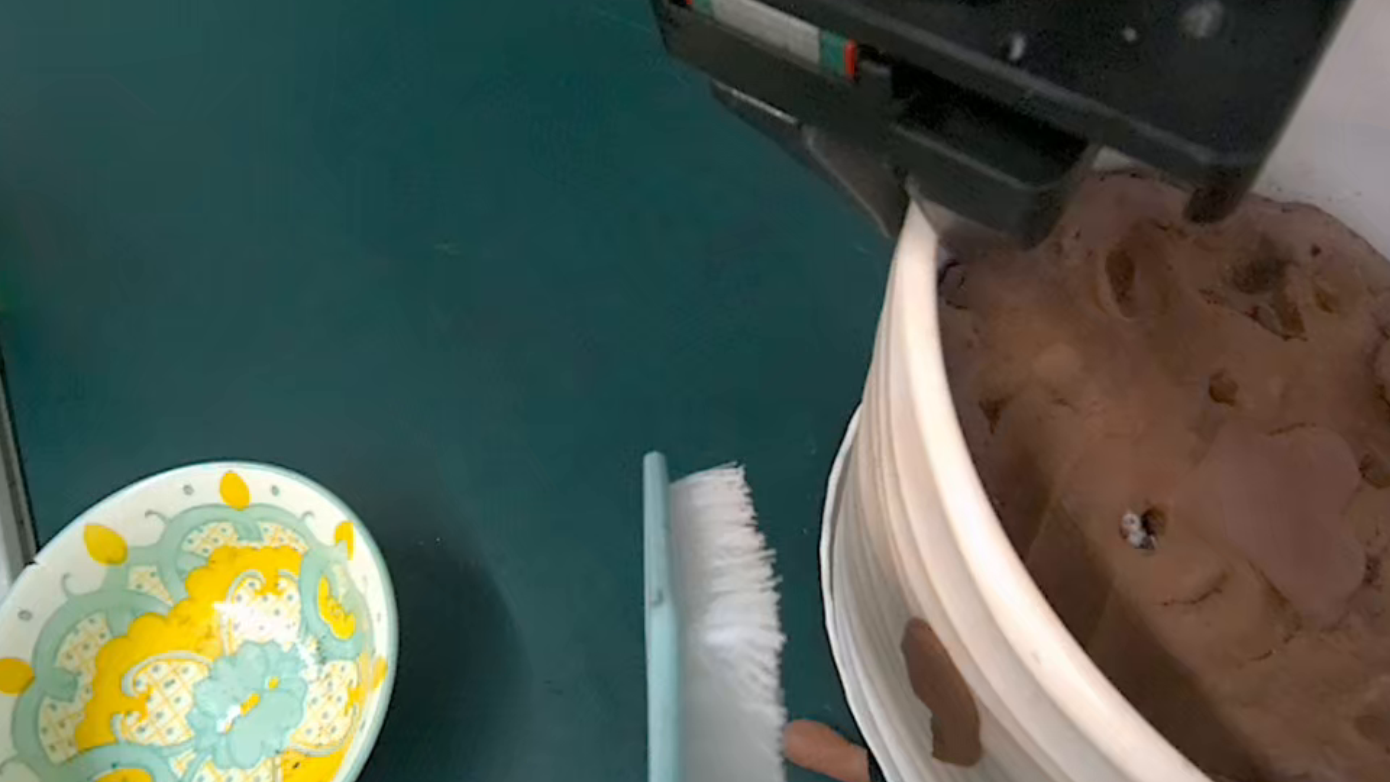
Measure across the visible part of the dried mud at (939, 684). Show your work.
Real size ≈ 3.2 cm
Opposite edges: (917, 617), (967, 767)
Apparent size = √((967 - 917)² + (767 - 617)²) = 158 px
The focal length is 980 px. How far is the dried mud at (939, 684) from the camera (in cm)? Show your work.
Depth = focal length × real size / apparent size = 980 × 3.2 / 158 = 19.8 cm
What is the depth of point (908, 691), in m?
0.213
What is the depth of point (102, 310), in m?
0.414
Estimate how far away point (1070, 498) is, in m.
0.221
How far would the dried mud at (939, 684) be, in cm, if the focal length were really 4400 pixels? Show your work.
Depth = focal length × real size / apparent size = 4400 × 3.2 / 158 = 89.1 cm
